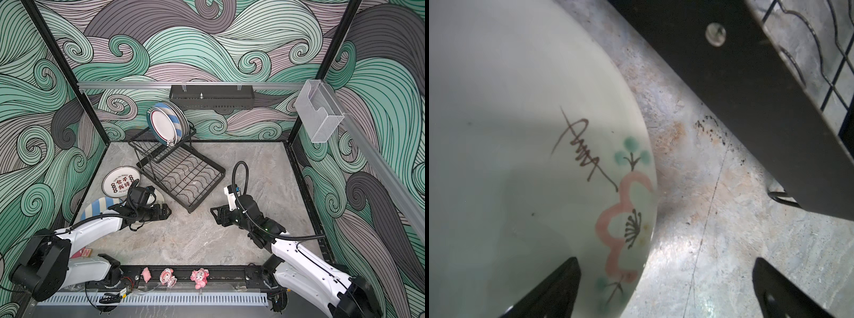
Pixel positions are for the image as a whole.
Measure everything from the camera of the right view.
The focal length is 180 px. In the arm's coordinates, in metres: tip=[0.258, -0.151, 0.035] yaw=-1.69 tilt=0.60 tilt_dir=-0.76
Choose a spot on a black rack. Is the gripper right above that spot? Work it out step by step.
Black rack: pixel (774, 110)
Where the gripper would land: (648, 242)
Gap right in the picture ≈ 0.043 m
Gap up in the picture ≈ 0.074 m
Picture right, in the arm's axes = (cos(yaw), sin(yaw)) = (cos(-1.69), sin(-1.69)) = (-0.119, -0.993)
Picture up, in the arm's axes = (-sin(yaw), cos(yaw)) = (0.993, -0.119)
Move = gap right × picture right + gap up × picture up = 0.043 × (-0.119, -0.993) + 0.074 × (0.993, -0.119) = (0.068, -0.052) m
Target = tip + move = (0.258, -0.151) + (0.068, -0.052) = (0.326, -0.203) m
Distance to move = √(0.068² + (-0.052)²) = 0.086 m
Lined up (within 0.02 m)? 0.086 ≥ 0.02, so no
